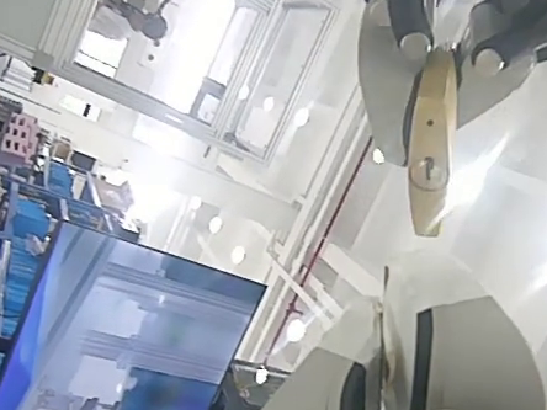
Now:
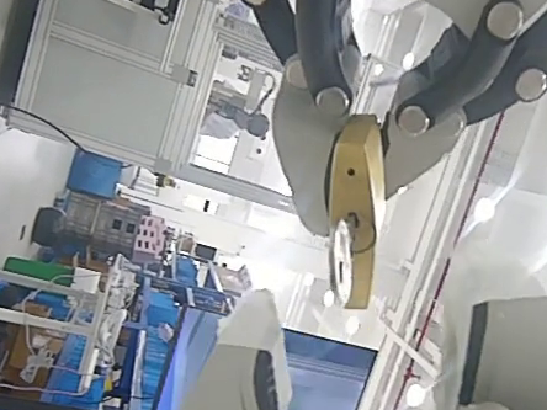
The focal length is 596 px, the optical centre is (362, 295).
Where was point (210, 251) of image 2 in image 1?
[88, 161]
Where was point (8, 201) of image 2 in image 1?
out of view
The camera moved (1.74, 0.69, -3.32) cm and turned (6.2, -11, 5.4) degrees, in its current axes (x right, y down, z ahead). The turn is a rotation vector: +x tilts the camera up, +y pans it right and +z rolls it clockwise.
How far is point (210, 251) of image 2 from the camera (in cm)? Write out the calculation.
In image 1: (88, 161)
Lens distortion: too large to triangulate
Depth: about 499.8 cm
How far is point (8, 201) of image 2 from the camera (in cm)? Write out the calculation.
In image 1: out of view, so can't triangulate
Depth: about 347.6 cm
